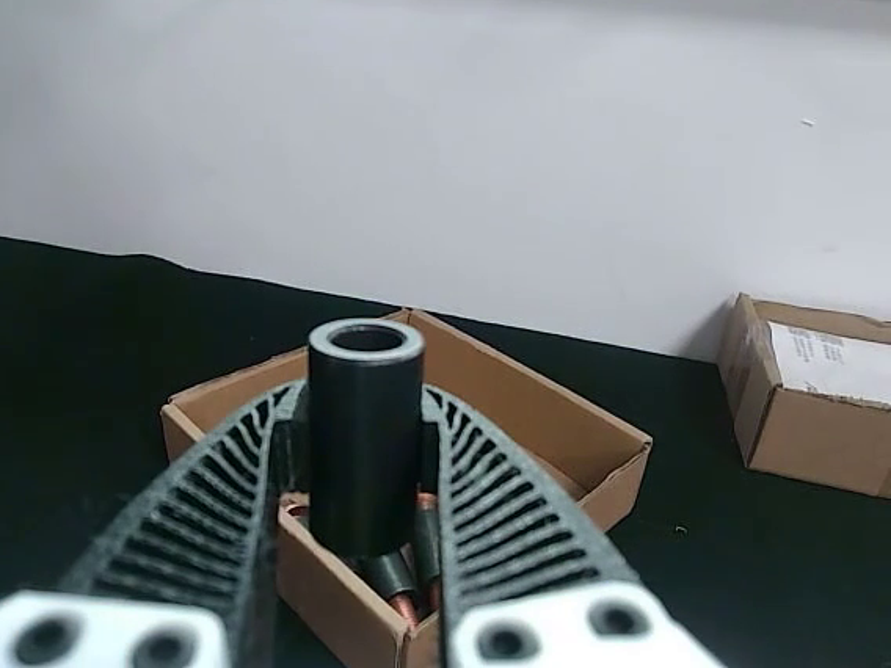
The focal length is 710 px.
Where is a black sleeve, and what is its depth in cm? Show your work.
Pixel: (366, 435)
Opposite edges: (366, 319), (366, 559)
Apparent span = 559 - 319 = 240 px
Actual span ≈ 4.1 cm
Depth = focal length * actual span / apparent span = 710 * 4.1 / 240 = 12.1 cm
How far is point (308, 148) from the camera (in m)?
0.483
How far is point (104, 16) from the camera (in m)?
0.483
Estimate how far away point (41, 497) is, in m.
0.341
